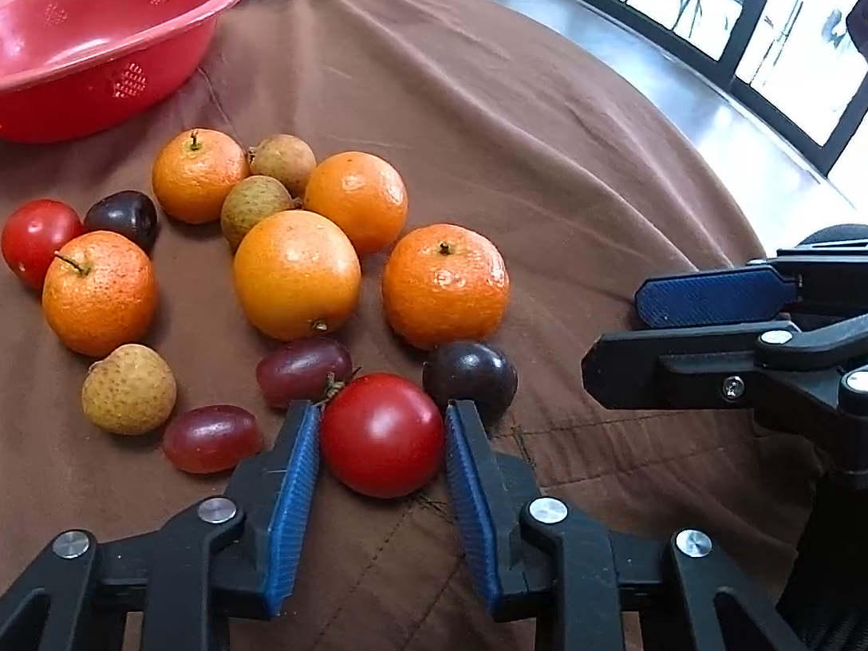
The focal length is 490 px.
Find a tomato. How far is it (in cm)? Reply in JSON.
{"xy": [380, 430], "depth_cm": 10.1}
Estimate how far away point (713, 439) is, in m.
0.126
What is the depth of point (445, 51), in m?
0.262
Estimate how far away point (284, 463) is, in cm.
8.6
